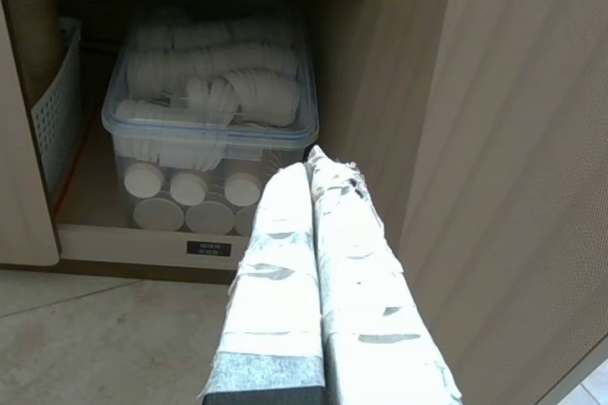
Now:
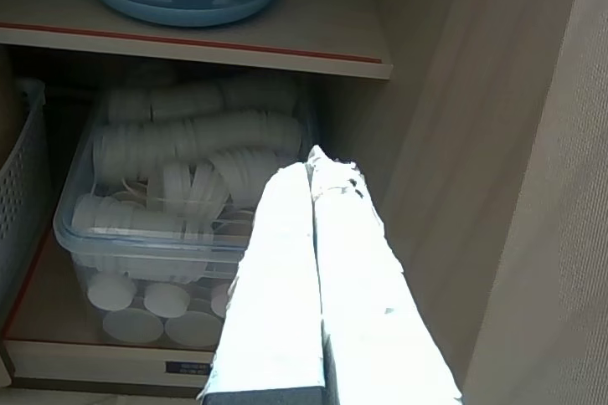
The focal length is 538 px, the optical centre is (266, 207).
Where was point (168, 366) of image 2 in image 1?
[189, 247]
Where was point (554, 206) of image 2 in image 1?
[460, 23]
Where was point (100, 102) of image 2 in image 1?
[131, 33]
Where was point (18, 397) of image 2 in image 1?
[63, 280]
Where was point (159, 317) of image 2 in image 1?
[181, 206]
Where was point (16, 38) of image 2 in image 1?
out of view
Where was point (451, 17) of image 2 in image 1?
out of view
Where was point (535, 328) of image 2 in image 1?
[451, 107]
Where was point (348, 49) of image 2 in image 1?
out of view
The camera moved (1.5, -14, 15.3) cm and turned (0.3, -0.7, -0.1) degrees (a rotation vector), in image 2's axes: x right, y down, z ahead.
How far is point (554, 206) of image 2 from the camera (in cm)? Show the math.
In image 1: (460, 23)
Lens distortion: small
With the camera's turn undone = (460, 23) rotated by (-0.3, 0.7, 0.1) degrees = (467, 26)
Shift in y = 26 - 206 = -180 px
Pixels from centre = 26 - 207 = -181 px
Depth = (focal length · move down - pixels from centre · move ahead) / shift = (538 · (-14) - (-181) · 15.3) / (-180) = (-7532 - (-2769.3)) / (-180) = -4762.7 / (-180) = 26.5 cm
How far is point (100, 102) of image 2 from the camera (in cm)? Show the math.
In image 1: (131, 33)
Lens distortion: small
With the camera's turn undone = (131, 33) rotated by (-0.3, 0.7, 0.1) degrees = (138, 36)
Shift in y = 36 - 102 = -66 px
Pixels from centre = 36 - 207 = -171 px
Depth = (focal length · move down - pixels from centre · move ahead) / shift = (538 · (-14) - (-171) · 15.3) / (-66) = (-7532 - (-2616.3)) / (-66) = -4915.7 / (-66) = 74.5 cm
